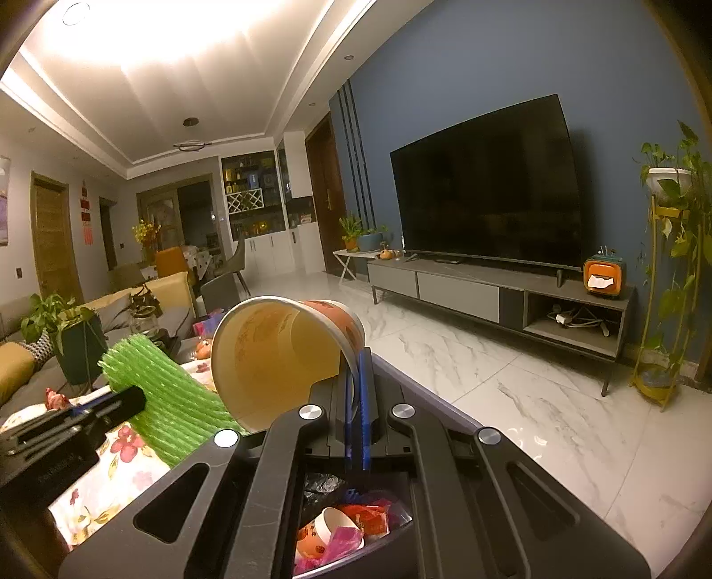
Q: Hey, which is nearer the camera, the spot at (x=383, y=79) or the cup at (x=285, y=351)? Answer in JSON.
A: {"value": "cup at (x=285, y=351)"}
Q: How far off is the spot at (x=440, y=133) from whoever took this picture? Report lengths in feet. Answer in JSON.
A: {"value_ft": 4.9}
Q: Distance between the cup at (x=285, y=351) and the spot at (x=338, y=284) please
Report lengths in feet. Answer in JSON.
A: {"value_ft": 10.5}
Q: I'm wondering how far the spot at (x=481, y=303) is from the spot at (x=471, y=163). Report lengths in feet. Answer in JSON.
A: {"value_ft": 2.7}
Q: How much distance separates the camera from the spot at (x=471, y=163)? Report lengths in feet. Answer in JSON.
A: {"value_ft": 4.5}
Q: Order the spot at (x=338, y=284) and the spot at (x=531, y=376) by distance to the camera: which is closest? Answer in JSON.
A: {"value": "spot at (x=531, y=376)"}
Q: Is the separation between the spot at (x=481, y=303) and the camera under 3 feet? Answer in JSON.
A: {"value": false}
